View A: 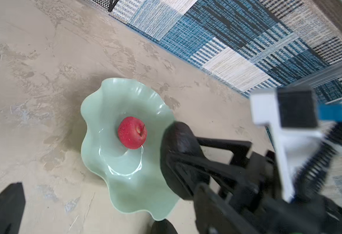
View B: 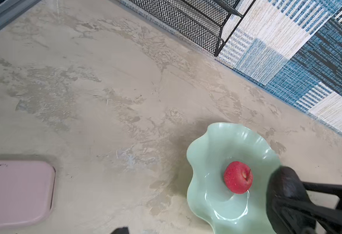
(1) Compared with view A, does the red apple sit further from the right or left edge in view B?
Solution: Left.
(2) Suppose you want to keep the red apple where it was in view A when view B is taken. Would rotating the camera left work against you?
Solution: Yes.
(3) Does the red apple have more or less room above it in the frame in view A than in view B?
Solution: Less.
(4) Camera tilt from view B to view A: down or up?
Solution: Down.
